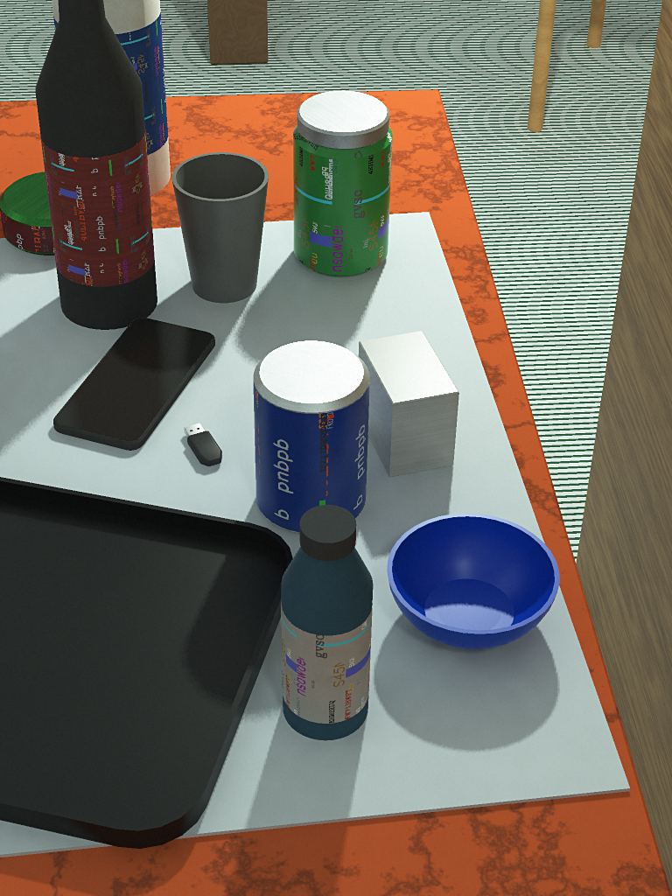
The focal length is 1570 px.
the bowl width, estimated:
10.4 centimeters
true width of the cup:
6.2 centimeters
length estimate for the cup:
11.6 centimeters
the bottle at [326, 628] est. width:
4.9 centimeters
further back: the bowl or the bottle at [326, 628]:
the bowl
